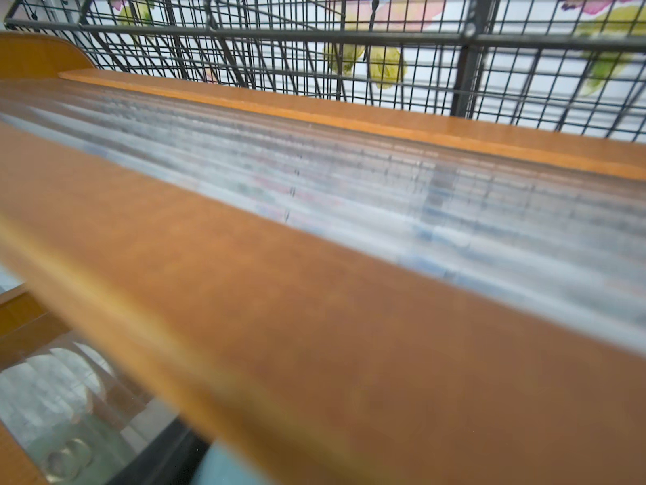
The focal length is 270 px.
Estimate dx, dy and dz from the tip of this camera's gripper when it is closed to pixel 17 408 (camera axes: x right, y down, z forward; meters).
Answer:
(-0.167, 0.030, 0.053)

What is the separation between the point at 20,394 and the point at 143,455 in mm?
145

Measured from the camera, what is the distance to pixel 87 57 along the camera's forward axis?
17.8 centimetres

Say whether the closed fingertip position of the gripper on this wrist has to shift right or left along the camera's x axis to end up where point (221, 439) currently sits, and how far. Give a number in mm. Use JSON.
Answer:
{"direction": "left", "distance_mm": 21}

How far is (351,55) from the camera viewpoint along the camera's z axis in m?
0.265

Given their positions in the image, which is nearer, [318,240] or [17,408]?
[318,240]

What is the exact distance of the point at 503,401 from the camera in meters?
0.024

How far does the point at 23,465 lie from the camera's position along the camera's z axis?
0.410 feet

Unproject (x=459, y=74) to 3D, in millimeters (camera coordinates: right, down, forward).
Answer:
(48, -54, 92)

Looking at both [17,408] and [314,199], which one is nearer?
[314,199]

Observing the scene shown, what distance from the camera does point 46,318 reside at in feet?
0.636

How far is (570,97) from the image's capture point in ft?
0.676

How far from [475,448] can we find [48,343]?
0.248 m

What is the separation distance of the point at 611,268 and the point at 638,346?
0.048 feet

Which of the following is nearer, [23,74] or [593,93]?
[23,74]

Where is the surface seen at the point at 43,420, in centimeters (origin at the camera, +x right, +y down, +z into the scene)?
(-14.2, 8.4, 14.4)

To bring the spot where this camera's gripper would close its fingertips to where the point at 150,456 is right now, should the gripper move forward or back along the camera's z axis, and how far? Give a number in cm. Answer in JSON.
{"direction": "back", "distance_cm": 2.5}

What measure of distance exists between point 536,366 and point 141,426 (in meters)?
0.179

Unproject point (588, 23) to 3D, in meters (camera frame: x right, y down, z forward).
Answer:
(0.180, -0.138, 0.176)

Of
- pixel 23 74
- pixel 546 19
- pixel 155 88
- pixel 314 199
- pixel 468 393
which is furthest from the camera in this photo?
pixel 546 19

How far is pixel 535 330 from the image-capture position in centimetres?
3.1

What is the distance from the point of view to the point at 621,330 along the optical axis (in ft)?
0.094

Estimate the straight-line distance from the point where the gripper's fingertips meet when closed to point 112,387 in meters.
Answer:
0.145

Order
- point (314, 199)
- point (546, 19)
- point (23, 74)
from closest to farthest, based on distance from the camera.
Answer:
point (314, 199) → point (23, 74) → point (546, 19)

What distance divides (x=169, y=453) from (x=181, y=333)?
0.207 feet

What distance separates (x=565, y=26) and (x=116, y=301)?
0.954 feet

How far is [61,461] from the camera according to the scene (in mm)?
131
